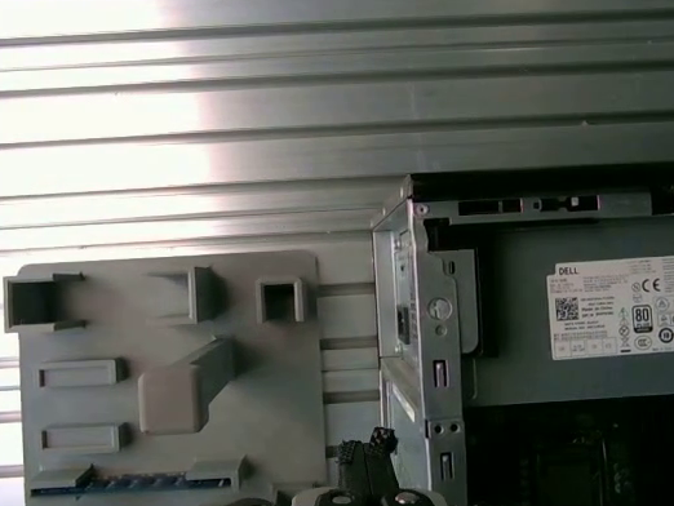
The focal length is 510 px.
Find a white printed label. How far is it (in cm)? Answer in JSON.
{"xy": [652, 305], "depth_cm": 22.6}
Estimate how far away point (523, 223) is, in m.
0.221
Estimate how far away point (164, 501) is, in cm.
36.6
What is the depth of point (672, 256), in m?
0.227
